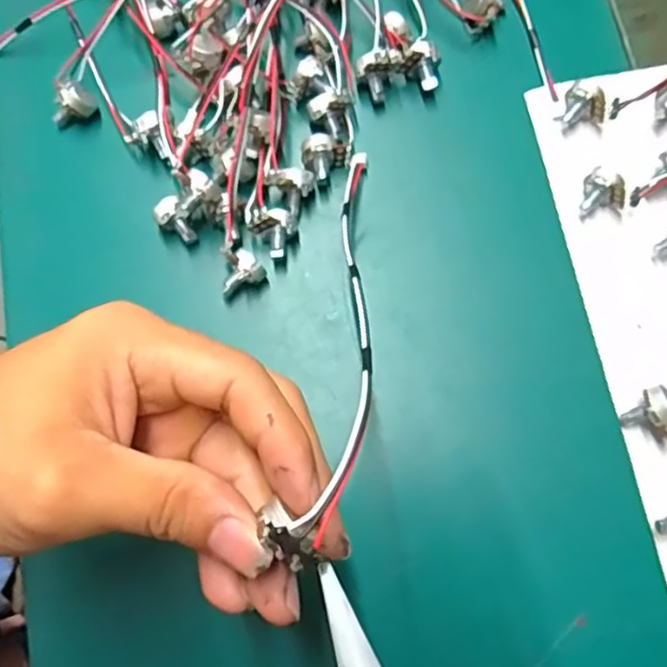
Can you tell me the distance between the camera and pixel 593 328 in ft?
0.932

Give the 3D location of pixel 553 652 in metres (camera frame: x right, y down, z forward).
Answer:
(0.086, 0.124, 0.259)

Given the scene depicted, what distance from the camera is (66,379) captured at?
17.4cm

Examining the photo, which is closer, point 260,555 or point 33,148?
point 260,555

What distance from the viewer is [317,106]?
0.986 feet

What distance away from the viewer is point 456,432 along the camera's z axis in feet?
0.923

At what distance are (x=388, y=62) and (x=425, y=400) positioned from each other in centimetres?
15.4

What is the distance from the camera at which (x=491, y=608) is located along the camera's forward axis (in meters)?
0.266

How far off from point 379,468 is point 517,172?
150 millimetres

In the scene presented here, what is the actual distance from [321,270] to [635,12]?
20.0cm

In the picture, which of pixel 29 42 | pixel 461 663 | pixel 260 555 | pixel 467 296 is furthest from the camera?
pixel 29 42

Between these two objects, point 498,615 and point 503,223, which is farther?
point 503,223

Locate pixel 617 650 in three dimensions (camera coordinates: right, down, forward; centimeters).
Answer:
(11.1, 12.3, 25.9)

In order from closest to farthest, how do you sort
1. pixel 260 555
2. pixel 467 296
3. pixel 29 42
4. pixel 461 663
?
1. pixel 260 555
2. pixel 461 663
3. pixel 467 296
4. pixel 29 42

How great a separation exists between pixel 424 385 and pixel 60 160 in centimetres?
20.5

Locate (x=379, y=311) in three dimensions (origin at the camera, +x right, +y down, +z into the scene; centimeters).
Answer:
(2.1, -1.0, 29.4)

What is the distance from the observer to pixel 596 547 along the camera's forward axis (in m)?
0.268

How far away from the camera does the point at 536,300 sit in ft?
0.952

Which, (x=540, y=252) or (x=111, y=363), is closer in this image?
(x=111, y=363)

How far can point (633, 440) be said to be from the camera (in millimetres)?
276

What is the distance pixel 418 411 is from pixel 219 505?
127 millimetres

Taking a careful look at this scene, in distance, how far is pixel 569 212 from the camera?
11.76 inches

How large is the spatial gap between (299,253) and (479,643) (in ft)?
0.592
